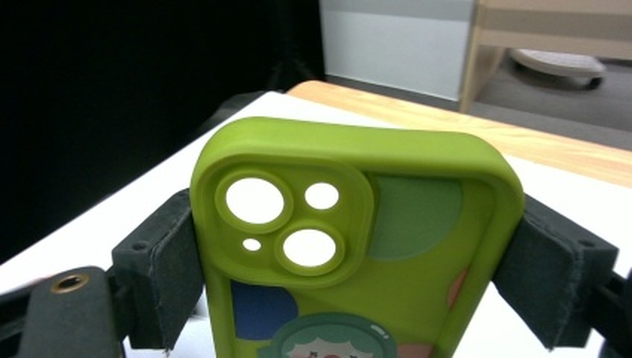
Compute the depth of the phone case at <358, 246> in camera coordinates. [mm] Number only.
76
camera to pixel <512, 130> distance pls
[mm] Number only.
432
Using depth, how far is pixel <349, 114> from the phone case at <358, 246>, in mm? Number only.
421
